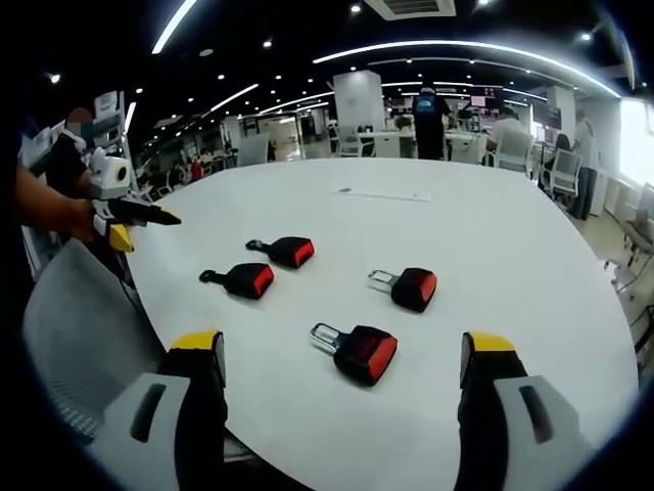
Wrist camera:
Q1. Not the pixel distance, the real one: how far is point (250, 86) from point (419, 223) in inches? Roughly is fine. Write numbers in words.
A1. Two hundred fifty-three inches.

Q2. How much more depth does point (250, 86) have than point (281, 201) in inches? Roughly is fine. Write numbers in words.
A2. One hundred fifty-three inches.

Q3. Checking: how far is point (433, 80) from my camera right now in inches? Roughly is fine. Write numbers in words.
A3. One hundred sixty-nine inches.

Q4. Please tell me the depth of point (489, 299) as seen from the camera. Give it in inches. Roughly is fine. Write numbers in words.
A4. Nine inches.

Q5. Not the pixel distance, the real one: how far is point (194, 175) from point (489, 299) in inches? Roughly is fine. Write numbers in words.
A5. Two hundred thirty-one inches.

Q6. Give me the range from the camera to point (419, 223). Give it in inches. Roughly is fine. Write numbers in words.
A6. Seventeen inches.

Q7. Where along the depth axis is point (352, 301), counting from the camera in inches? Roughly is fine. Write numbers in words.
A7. Eleven inches.

